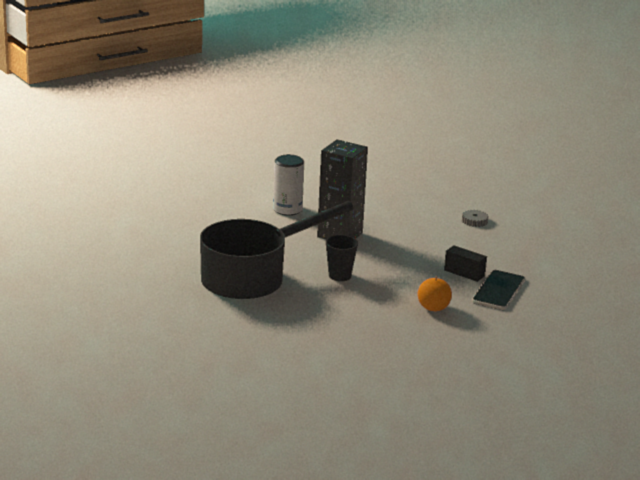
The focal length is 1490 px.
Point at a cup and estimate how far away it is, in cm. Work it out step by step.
Pixel: (341, 256)
Endpoints: (341, 235), (341, 281)
Span in the image = 281 - 235 = 46 px
Real span ≈ 9.5 cm
Depth = focal length · real span / span in the image = 1490 · 9.5 / 46 = 307.7 cm
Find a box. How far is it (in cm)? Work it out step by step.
Pixel: (342, 187)
Endpoints: (340, 234), (344, 141)
Span in the image = √((344 - 340)² + (234 - 141)²) = 93 px
Real span ≈ 19.7 cm
Depth = focal length · real span / span in the image = 1490 · 19.7 / 93 = 315.6 cm
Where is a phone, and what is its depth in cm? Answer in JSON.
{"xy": [498, 289], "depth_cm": 300.6}
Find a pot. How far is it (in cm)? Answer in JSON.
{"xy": [250, 242], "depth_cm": 306.8}
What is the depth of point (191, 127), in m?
3.719
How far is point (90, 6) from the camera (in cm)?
391.5
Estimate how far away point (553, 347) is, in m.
2.825
